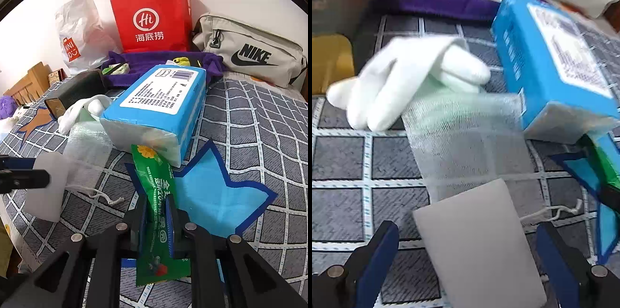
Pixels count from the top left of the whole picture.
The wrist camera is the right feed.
Where along the depth axis is the white sponge block @ 482,265, counting from the camera?
Roughly 0.104 m from the viewpoint.
When you look at this picture and think about how far things are from the camera, which would you say is nearer, the spot at pixel 517,63 or the white glove @ 411,80?
The nearer one is the white glove @ 411,80.
I want to know how far the dark green tin @ 320,27 is from the camera.
I'd say 0.107 m.
farther from camera: the spot at pixel 531,45 than the spot at pixel 549,264?
yes
I'd like the distance from the camera to the spot at pixel 464,237.
That's 0.106 m.
For this image, determine the depth of the spot at pixel 449,20.
Maybe 0.238 m.
From this vantage point, how far off is the spot at pixel 381,234?
The camera is 0.094 m from the spot at pixel 381,234.
Tell me the distance from the camera to the spot at pixel 314,168.
Depth: 0.131 m.
